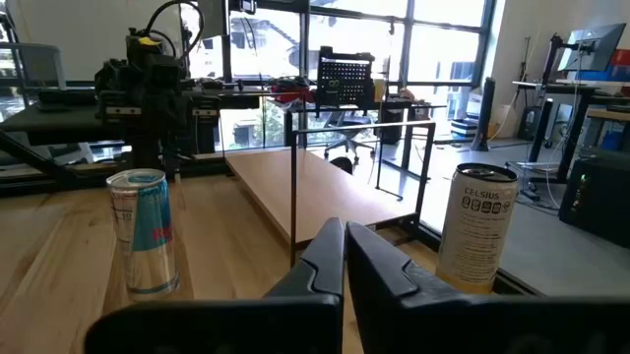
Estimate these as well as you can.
<question>Please identify which of point <351, 180> and point <197, 233> is nearest the camera.</question>
<answer>point <197, 233></answer>
<question>Please identify which of point <436, 224> and point <331, 100> is nearest the camera.</question>
<answer>point <436, 224></answer>
<question>Please identify which of point <462, 66> and point <441, 284> is nearest the camera.</question>
<answer>point <441, 284></answer>
<question>How far is point <119, 125> from where the picture was taken in cm?</question>
<answer>49.7 cm</answer>
